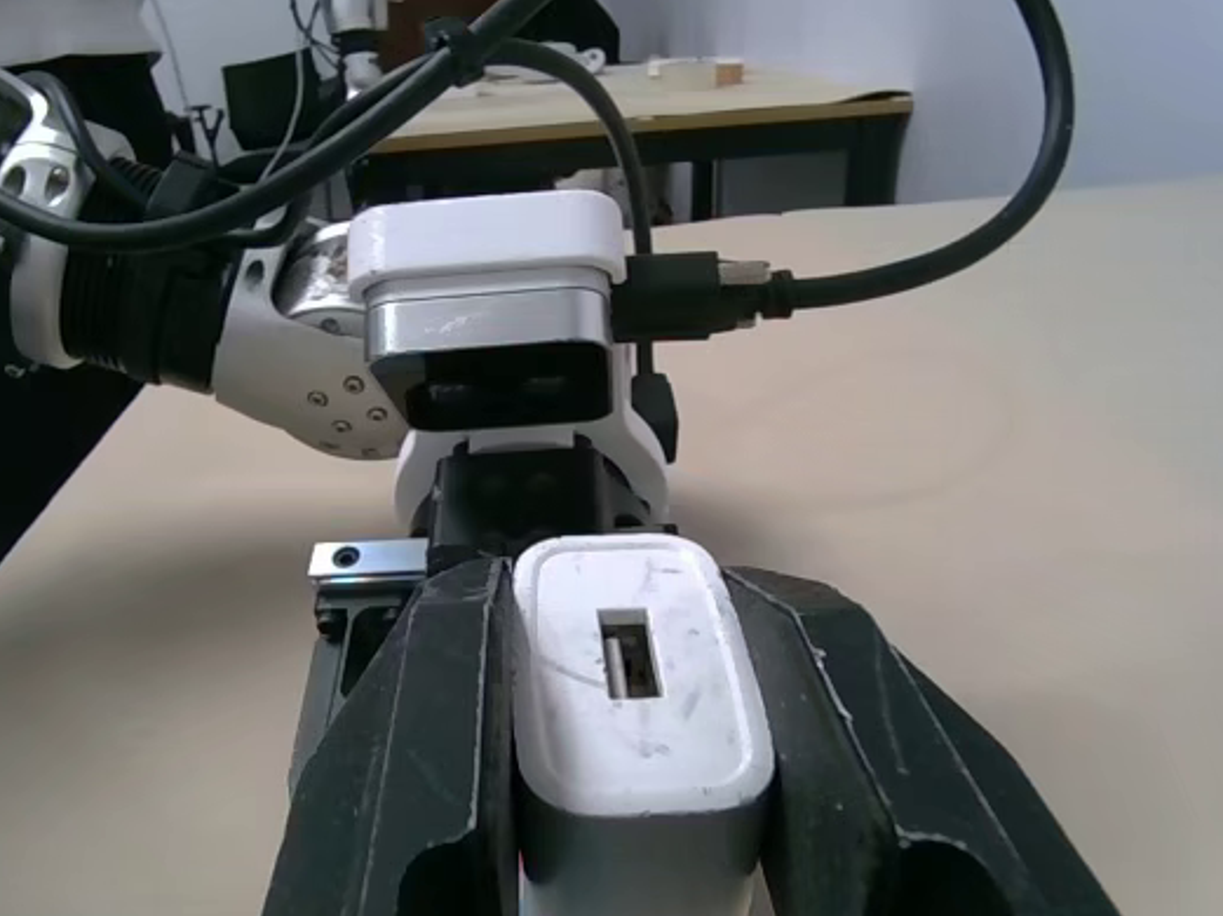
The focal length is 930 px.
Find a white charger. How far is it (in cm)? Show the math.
Location: (632, 694)
Edges: (528, 788), (770, 780)
Apparent size = sqrt((770 - 528)^2 + (788 - 780)^2) = 242 px
Physical size: about 2.0 cm
Depth = focal length * physical size / apparent size = 930 * 2.0 / 242 = 7.7 cm
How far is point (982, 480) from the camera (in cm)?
32.8
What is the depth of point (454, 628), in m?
0.076
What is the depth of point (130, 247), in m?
0.176
